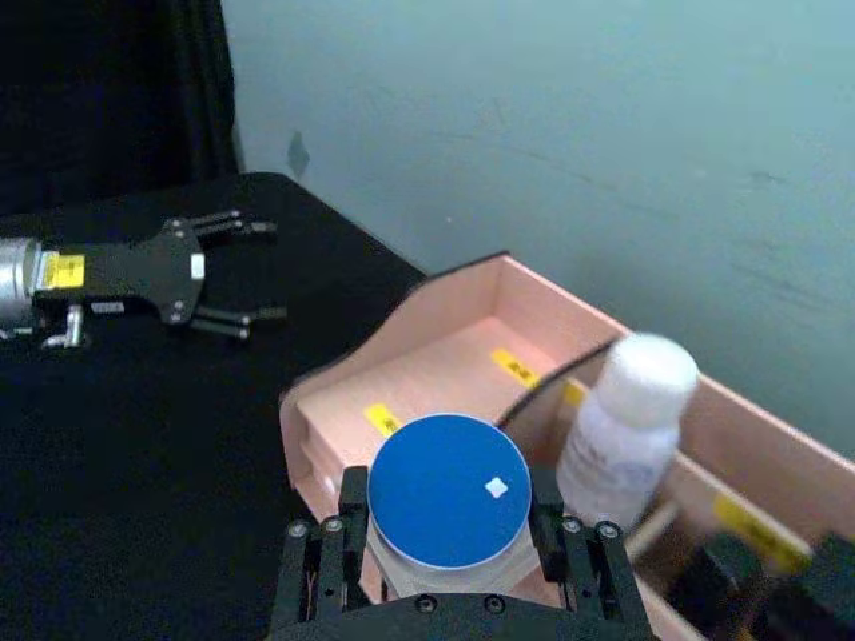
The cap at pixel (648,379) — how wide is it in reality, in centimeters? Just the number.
3.4
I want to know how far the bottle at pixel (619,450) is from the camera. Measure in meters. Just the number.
0.222
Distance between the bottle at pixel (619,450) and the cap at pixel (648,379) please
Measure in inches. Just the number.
1.4
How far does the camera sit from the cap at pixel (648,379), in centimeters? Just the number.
20.5
